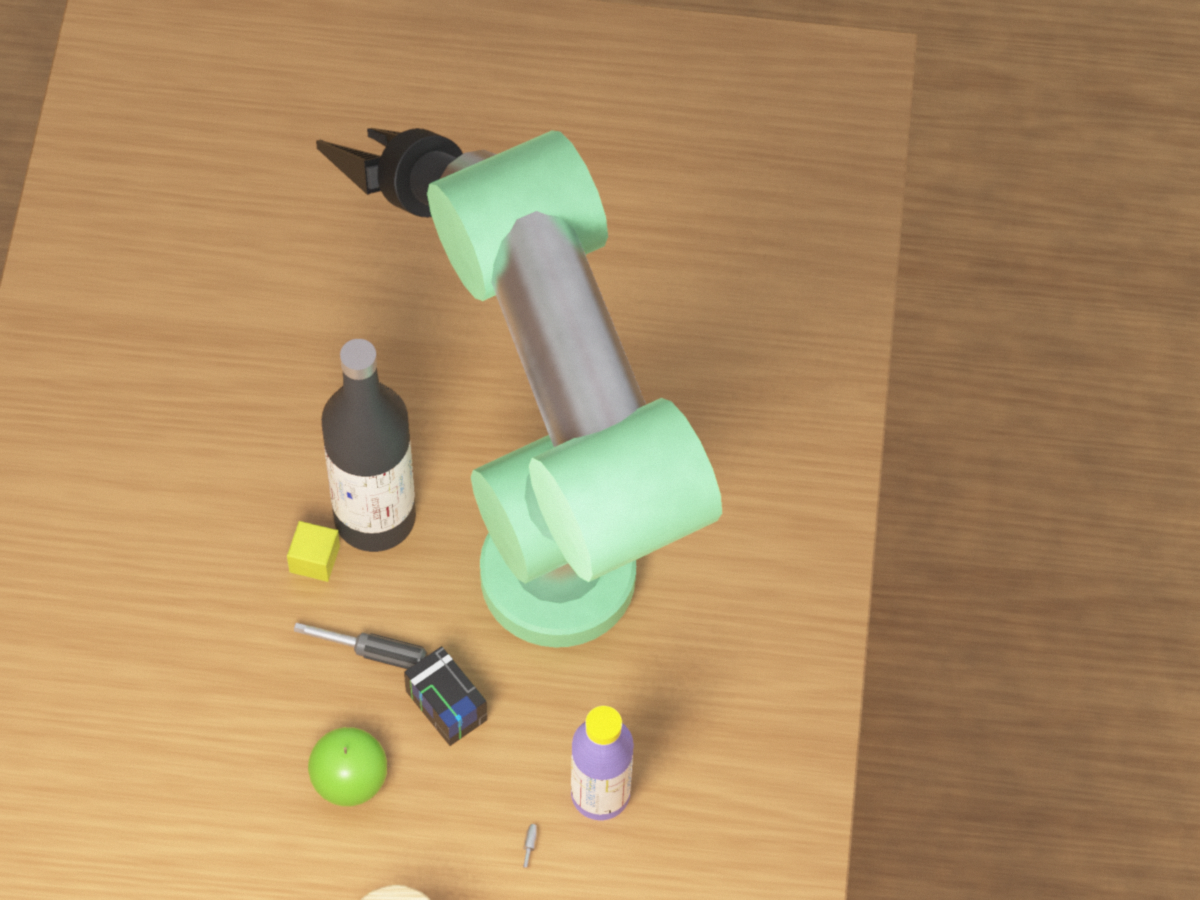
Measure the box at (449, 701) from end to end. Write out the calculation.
Physical span ≈ 7.6 cm
Opposite edges: (419, 662), (472, 729)
Apparent span = √((472 − 419)² + (729 − 662)²) = 85 px
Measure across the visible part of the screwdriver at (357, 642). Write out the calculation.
Physical span ≈ 12.0 cm
Opposite edges: (294, 626), (421, 659)
Apparent span = √((421 − 294)² + (659 − 626)²) = 131 px
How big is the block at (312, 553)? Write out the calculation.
Physical span ≈ 4.8 cm
Opposite edges: (307, 576), (319, 526)
Apparent span = √((319 − 307)² + (576 − 526)²) = 51 px
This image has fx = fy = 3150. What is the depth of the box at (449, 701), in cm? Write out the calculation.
Distance = focal length × physical span ÷ apparent span = 3150 × 7.6 ÷ 85 = 281.6 cm
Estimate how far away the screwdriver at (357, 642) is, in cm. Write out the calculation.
Distance = focal length × physical span ÷ apparent span = 3150 × 12.0 ÷ 131 = 288.5 cm
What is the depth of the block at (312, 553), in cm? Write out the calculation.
Distance = focal length × physical span ÷ apparent span = 3150 × 4.8 ÷ 51 = 296.5 cm
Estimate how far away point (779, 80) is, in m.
3.146
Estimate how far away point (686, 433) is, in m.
2.477
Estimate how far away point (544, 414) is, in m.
2.550
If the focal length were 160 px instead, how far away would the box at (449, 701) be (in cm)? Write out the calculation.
Distance = focal length × physical span ÷ apparent span = 160 × 7.6 ÷ 85 = 14.3 cm
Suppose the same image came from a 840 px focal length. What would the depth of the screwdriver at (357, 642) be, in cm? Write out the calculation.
Distance = focal length × physical span ÷ apparent span = 840 × 12.0 ÷ 131 = 76.9 cm
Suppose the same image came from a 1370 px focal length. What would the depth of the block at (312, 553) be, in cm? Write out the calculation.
Distance = focal length × physical span ÷ apparent span = 1370 × 4.8 ÷ 51 = 128.9 cm
